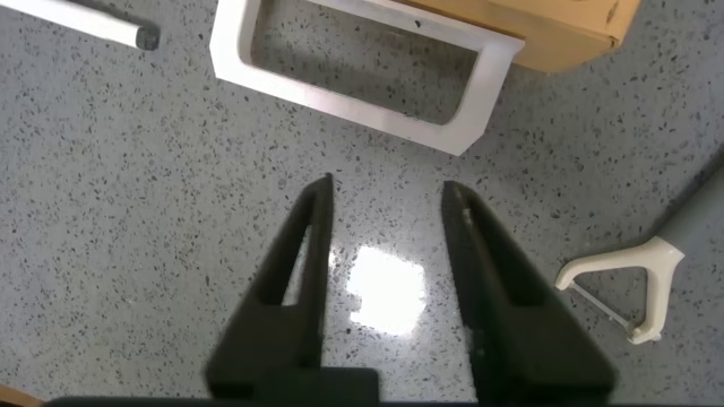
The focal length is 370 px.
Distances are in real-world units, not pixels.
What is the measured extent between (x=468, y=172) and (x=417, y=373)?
0.141 meters

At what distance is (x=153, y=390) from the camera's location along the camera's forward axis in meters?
0.285

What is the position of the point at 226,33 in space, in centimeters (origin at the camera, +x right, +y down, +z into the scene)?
(-6.7, -8.9, 18.6)

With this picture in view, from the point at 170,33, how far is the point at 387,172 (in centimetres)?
16.5

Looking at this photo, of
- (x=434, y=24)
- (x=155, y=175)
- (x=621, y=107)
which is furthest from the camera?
(x=155, y=175)

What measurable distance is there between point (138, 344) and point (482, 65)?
0.304 m

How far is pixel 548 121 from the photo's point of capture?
21.2cm

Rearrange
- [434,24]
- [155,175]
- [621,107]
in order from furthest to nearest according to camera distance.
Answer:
[155,175]
[621,107]
[434,24]

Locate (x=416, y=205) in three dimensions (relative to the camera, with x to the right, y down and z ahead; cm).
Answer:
(3.6, -0.2, 23.1)

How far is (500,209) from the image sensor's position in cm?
22.5

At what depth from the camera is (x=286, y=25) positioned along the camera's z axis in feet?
0.728

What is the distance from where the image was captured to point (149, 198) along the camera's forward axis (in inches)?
10.06

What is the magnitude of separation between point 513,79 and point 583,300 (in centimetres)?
14.2

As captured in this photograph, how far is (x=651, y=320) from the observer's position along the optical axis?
8.54 inches

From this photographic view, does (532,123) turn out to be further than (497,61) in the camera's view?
Yes

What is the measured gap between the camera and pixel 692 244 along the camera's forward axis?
7.98 inches

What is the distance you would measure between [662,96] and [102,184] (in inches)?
14.10

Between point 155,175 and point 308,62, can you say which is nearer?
point 308,62

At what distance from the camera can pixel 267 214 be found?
0.806ft

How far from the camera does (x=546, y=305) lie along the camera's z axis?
0.290 feet

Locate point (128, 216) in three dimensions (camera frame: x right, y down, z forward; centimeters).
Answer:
(-16.5, 0.6, 26.0)

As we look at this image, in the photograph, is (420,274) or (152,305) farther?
(152,305)

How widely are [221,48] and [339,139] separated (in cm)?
8.3
